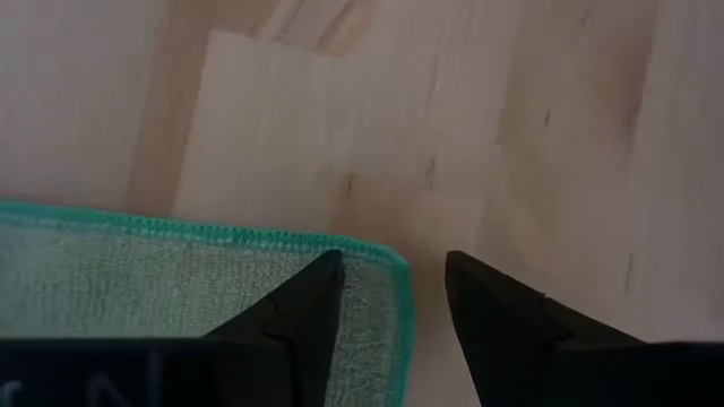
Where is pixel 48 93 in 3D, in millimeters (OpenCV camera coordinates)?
(-85, -31, 98)

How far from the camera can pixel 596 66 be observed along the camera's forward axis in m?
0.11

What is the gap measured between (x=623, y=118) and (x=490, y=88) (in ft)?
0.15

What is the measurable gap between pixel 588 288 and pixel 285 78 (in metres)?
0.11

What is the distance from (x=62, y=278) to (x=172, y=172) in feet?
0.13

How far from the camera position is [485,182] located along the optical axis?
11.1 centimetres

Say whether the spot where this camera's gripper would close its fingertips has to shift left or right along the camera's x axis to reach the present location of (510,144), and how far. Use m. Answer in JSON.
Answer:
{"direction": "right", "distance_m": 0.034}

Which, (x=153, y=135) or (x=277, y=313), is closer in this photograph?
(x=277, y=313)

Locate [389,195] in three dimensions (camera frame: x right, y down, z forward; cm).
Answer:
(0.7, -0.4, 10.8)

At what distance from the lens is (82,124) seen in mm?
99

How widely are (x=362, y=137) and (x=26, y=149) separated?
91 millimetres

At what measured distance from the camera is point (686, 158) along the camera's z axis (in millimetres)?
117

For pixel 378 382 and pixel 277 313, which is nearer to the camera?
pixel 277 313

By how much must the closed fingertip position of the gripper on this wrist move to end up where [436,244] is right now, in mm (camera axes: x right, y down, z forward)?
(11, -8, 1)

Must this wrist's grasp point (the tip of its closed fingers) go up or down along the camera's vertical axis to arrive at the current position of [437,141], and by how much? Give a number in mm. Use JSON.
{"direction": "up", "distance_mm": 38}

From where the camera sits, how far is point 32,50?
97mm

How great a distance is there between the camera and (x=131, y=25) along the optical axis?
9.9 cm

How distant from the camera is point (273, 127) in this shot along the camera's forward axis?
4.10 inches

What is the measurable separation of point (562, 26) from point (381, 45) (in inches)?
2.27

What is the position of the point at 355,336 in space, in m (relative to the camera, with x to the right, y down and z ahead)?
(-0.003, 0.037, 0.105)

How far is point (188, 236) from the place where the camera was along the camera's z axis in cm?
10.1

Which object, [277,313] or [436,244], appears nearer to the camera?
[277,313]

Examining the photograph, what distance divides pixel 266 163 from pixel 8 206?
6.7cm

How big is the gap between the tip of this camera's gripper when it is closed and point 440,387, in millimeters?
38

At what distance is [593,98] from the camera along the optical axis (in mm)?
114
